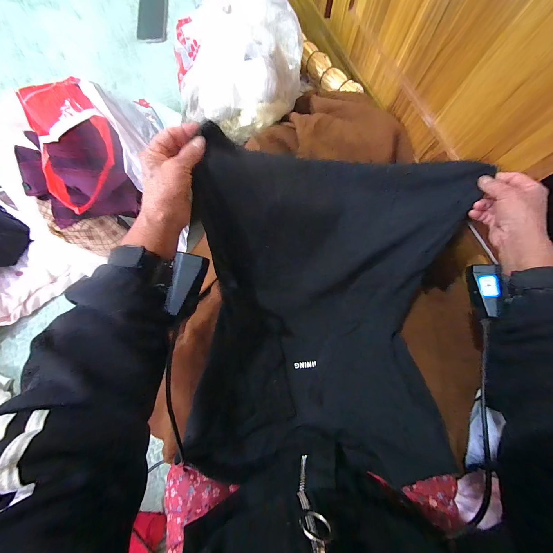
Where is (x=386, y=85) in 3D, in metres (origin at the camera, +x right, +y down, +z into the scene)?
(0.224, -0.389, 0.495)

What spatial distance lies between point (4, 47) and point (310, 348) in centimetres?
108.1

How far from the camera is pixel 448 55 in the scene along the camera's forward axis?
15.00 inches

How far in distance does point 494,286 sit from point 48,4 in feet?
4.05

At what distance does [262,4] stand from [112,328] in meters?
0.59

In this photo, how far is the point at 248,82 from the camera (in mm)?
423

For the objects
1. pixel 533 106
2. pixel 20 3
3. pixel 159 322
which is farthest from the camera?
pixel 20 3

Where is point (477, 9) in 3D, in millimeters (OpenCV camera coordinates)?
(270, -359, 327)

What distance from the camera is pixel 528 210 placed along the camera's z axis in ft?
0.99

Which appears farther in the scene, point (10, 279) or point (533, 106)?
point (10, 279)

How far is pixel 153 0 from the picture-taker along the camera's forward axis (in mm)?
650

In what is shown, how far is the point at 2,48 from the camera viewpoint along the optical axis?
637mm

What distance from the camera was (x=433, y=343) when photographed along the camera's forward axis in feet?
1.25

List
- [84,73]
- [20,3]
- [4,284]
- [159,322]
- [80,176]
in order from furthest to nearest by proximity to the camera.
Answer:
[20,3]
[84,73]
[4,284]
[80,176]
[159,322]

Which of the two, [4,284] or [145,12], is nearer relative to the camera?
[4,284]

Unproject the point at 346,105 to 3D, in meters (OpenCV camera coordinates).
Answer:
(0.141, -0.347, 0.494)

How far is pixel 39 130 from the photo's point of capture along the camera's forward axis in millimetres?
321

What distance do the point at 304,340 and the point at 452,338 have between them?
0.769ft

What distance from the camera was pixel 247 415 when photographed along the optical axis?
0.35m

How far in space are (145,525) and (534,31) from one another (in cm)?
86.2

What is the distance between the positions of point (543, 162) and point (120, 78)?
87.5 centimetres

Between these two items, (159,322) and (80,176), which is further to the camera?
(80,176)

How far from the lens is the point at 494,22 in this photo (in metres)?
0.32
